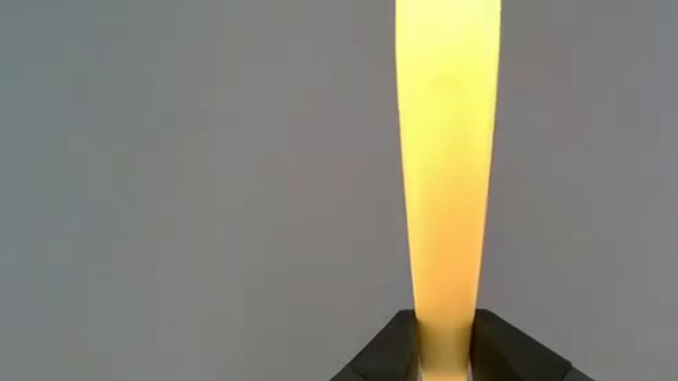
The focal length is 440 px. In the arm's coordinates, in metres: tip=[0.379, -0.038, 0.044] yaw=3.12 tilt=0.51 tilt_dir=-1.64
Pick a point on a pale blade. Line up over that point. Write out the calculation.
Pale blade: pixel (446, 335)
Where the gripper would land: (441, 327)
Offset right in the image: about 0.000 m
Offset up in the image: about -0.001 m
Image right, in the arm's axes = (cos(yaw), sin(yaw)) = (cos(3.12), sin(3.12)) = (-1.000, 0.022)
Image up, in the arm's axes = (-sin(yaw), cos(yaw)) = (-0.022, -1.000)
Move = offset right * image right + offset up * image up = 0.000 * (-1.000, 0.022) + (-0.001) * (-0.022, -1.000) = (0.000, 0.001) m
Target = tip + move = (0.379, -0.038) + (0.000, 0.001) = (0.379, -0.037) m
Distance to move = sqrt(0.000^2 + 0.001^2) = 0.001 m
Lined up to begin with (within 0.02 m)? 0.001 < 0.02, so yes
